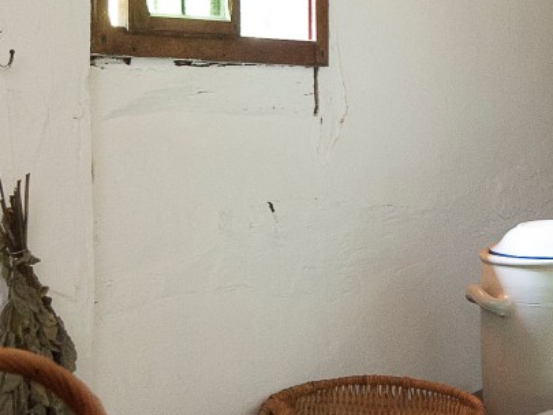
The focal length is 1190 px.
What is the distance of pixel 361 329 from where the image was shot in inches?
109

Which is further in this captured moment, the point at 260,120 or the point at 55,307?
the point at 260,120

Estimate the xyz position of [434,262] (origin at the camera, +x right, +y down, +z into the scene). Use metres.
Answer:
(0.40, 0.14, 2.96)

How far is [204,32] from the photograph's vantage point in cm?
235

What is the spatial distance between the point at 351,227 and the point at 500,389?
1.62ft

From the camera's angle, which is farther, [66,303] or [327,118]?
[327,118]

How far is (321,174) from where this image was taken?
8.70 feet

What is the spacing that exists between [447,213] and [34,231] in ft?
4.03

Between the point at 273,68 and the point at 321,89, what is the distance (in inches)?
6.1

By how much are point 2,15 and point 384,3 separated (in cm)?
105

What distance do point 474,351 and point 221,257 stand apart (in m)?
0.96

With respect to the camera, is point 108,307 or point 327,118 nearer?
point 108,307

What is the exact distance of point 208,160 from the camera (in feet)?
7.89

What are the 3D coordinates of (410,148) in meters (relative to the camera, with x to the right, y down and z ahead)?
(0.33, -0.14, 2.88)

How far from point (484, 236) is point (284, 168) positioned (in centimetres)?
77

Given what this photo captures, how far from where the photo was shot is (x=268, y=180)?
2531 mm

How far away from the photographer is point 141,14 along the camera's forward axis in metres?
2.25

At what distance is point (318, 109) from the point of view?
2.63 metres

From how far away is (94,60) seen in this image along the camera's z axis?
220 cm

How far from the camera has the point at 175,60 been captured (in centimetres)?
233

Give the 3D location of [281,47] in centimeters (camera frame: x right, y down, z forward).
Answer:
(1, -34, 252)
